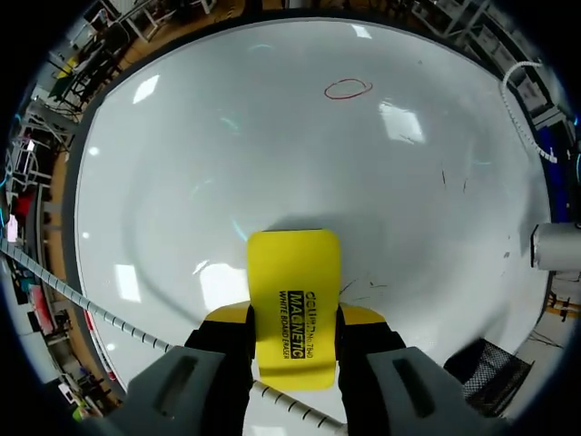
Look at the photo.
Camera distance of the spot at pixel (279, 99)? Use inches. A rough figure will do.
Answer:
5
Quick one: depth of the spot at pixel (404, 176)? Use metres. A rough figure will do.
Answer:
0.12
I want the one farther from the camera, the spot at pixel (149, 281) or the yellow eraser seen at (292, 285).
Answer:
spot at pixel (149, 281)
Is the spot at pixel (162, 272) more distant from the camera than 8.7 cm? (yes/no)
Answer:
yes
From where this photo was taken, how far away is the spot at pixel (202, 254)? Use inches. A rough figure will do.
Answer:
5
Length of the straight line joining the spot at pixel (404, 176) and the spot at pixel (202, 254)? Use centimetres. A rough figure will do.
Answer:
16
